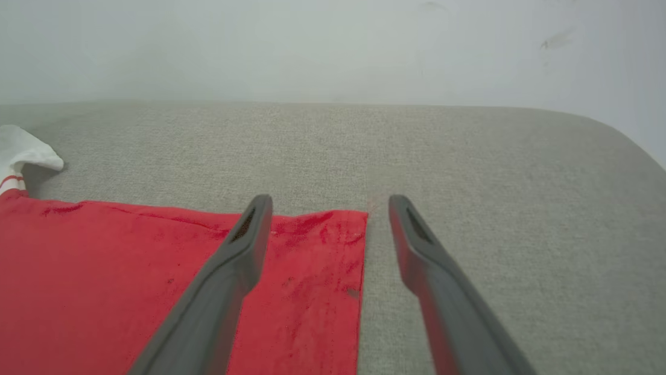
> Can you tell if the point at (376, 15) is more than 1000 millimetres away from the camera?
No.
> Check the photo: how much farther is the point at (402, 75) than the point at (117, 274)? Use mm. A rough figure will do. Write numbers in words.
Three hundred twenty-one millimetres.
> camera to the point at (202, 47) distance pls
Use mm. A rough figure will do. Write numbers in words.
Four hundred ninety-eight millimetres.
> Is the point at (435, 130) nearer the camera than the point at (385, 182) is?
No.
> At what distance from the camera does the point at (615, 230) appear? Use mm. A rough figure will do. Write numbers in words.
Two hundred seven millimetres.
> How far do you reckon the point at (202, 47) is from the point at (376, 15)? Use mm. A rough figure will do. Write numbers in words.
Two hundred ninety-six millimetres.
